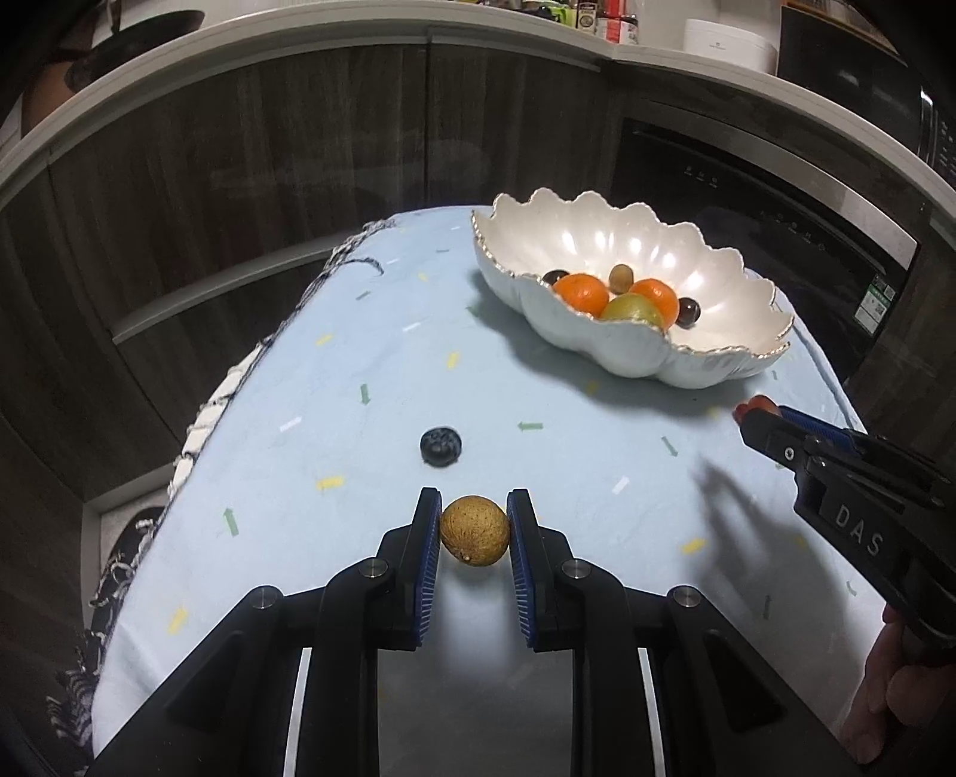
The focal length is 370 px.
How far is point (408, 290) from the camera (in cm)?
30.5
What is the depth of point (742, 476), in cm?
18.9
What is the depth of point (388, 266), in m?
0.335
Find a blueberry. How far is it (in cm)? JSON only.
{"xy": [440, 444], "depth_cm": 18.7}
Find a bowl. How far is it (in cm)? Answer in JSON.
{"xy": [705, 250], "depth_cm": 31.2}
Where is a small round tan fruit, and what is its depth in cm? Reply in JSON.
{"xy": [475, 531], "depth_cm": 10.2}
